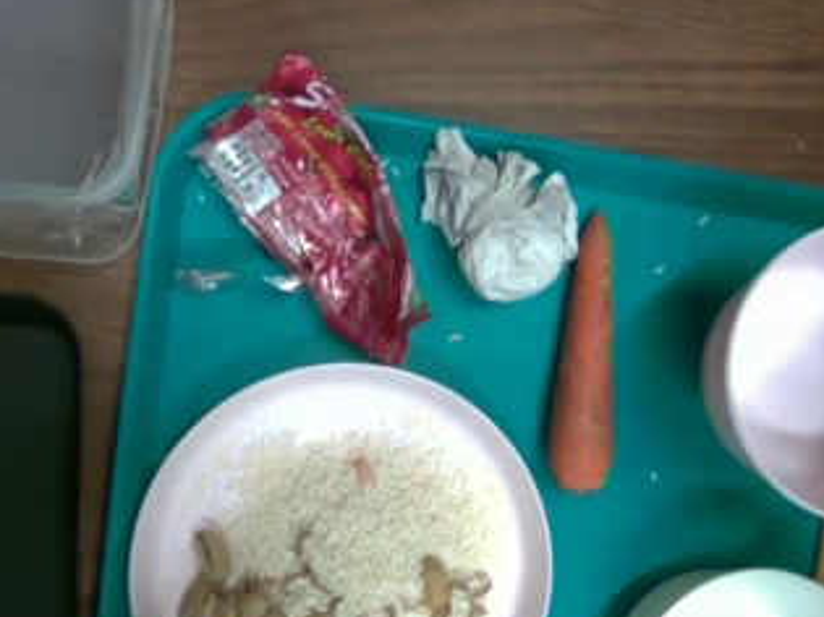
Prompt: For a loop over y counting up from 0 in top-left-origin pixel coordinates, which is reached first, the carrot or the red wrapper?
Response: the red wrapper

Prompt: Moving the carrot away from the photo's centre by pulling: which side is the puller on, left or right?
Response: right

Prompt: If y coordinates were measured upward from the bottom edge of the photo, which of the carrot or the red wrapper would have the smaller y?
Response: the carrot

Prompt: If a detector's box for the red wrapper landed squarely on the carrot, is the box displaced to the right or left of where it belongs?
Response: right

